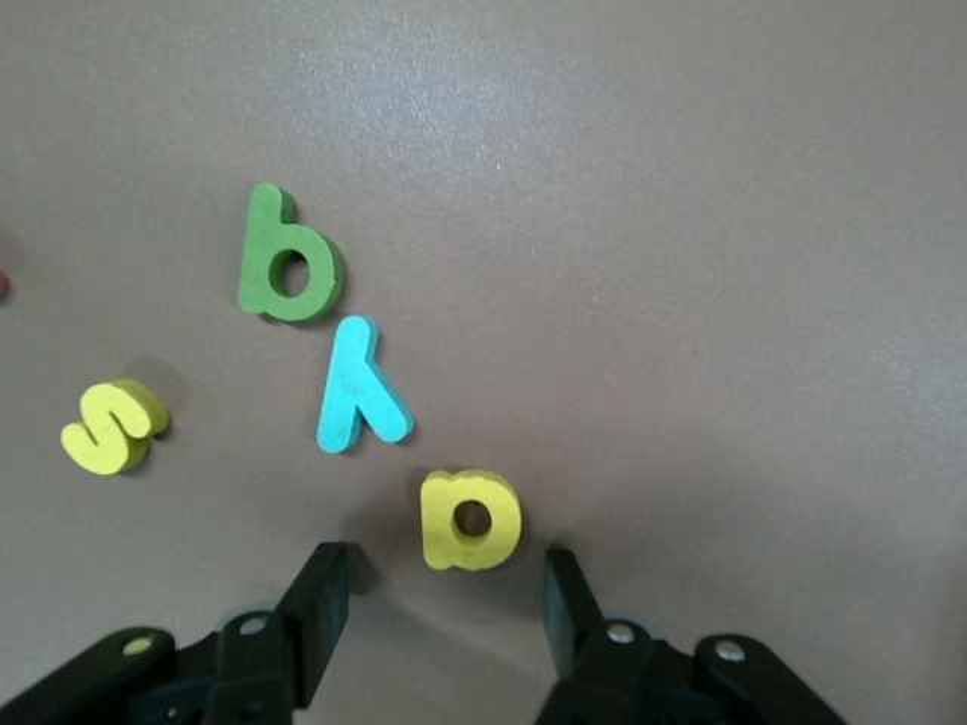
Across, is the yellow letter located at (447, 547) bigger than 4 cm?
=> No.
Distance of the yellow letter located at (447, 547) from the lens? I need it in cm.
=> About 14.8 cm.
